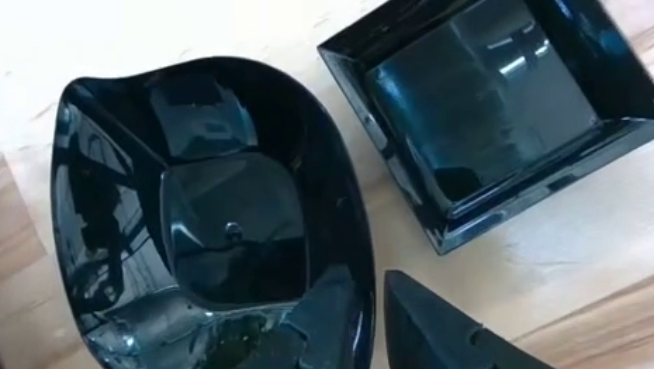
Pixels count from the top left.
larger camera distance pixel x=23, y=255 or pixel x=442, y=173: pixel x=23, y=255
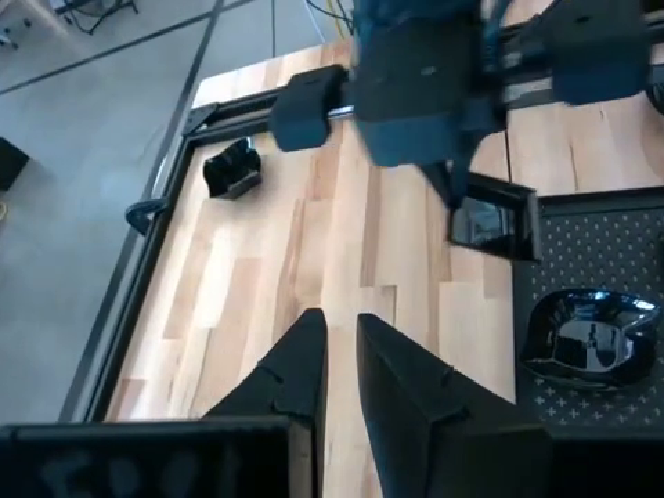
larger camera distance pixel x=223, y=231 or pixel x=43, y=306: pixel x=43, y=306
